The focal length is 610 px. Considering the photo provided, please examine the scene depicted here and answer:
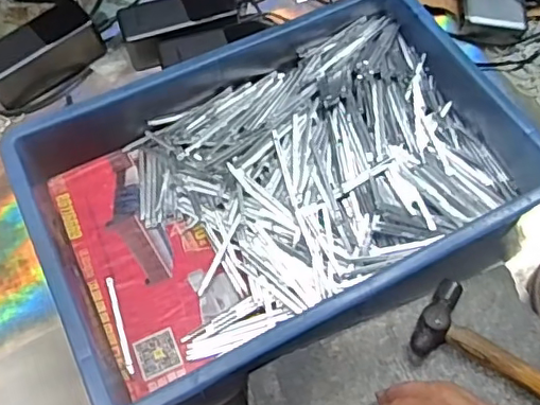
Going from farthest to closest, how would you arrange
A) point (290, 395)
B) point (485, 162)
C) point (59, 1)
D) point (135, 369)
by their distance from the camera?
1. point (59, 1)
2. point (485, 162)
3. point (135, 369)
4. point (290, 395)

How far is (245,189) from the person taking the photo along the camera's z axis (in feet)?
1.871

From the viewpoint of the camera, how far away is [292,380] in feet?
1.524

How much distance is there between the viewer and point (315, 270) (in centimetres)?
53.6

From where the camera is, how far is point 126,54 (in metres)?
0.690

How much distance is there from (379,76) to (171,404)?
1.212ft

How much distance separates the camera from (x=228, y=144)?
0.602 meters

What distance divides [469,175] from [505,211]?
86mm

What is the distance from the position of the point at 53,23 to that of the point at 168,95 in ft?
0.529

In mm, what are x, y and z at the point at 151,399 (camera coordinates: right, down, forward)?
(-85, 140, 443)

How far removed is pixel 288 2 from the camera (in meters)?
0.731

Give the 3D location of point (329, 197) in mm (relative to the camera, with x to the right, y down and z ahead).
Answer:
(55, -5, 556)

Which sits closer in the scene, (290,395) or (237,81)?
(290,395)

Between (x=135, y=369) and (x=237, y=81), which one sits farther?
(x=237, y=81)

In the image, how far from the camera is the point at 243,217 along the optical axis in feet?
1.853

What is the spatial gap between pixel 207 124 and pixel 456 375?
330mm

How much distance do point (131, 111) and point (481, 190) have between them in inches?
13.87

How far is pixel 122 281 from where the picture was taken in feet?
1.841

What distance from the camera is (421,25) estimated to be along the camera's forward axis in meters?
0.617

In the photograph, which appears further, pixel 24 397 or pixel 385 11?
pixel 385 11

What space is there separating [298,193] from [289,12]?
27.3 cm

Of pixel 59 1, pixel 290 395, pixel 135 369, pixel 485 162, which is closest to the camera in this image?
pixel 290 395

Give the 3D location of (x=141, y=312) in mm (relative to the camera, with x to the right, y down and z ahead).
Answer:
(-113, 97, 547)
